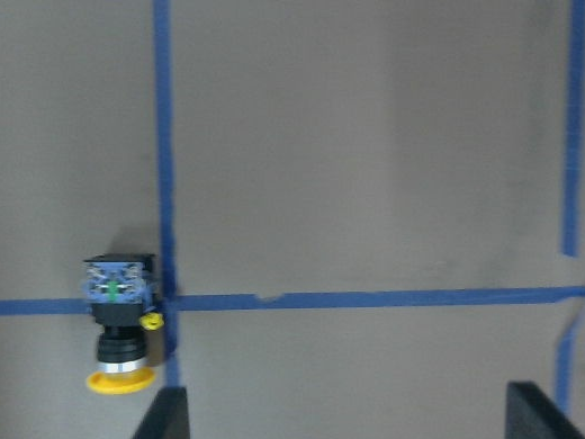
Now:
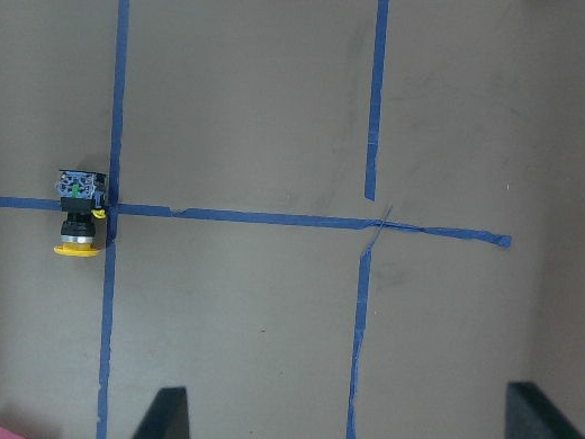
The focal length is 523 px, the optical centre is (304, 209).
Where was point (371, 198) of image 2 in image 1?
[572, 254]
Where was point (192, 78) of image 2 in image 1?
[273, 90]
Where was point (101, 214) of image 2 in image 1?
[155, 322]
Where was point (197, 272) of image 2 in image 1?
[308, 388]
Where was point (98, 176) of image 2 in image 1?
[145, 261]
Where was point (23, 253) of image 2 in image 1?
[43, 380]
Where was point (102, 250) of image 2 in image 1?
[159, 368]
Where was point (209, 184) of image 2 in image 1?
[315, 253]
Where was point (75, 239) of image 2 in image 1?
[119, 367]
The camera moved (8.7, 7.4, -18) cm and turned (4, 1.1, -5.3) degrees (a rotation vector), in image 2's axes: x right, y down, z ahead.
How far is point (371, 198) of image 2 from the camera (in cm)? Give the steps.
Match in image 1: (572, 254)
Lens distortion: small
Corrected for the turn = (572, 254) rotated by (-4, -1.1, 5.3) degrees = (555, 315)
Disparity in x = 555 - 371 = 184 px
Pixels from centre = 555 - 304 = 251 px
Depth = (focal length · move right - pixels from centre · move ahead) / disparity = (523 · 8.7 - 251 · (-18)) / 184 = (4550.1 - (-4518)) / 184 = 9068.1 / 184 = 49.3 cm
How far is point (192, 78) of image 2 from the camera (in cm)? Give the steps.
Match in image 1: (273, 90)
Lens distortion: small
Corrected for the turn = (273, 90) rotated by (-4, -1.1, 5.3) degrees = (273, 125)
Disparity in x = 273 - 192 = 81 px
Pixels from centre = 273 - 304 = -31 px
Depth = (focal length · move right - pixels from centre · move ahead) / disparity = (523 · 8.7 - (-31) · (-18)) / 81 = (4550.1 - 558) / 81 = 3992.1 / 81 = 49.3 cm
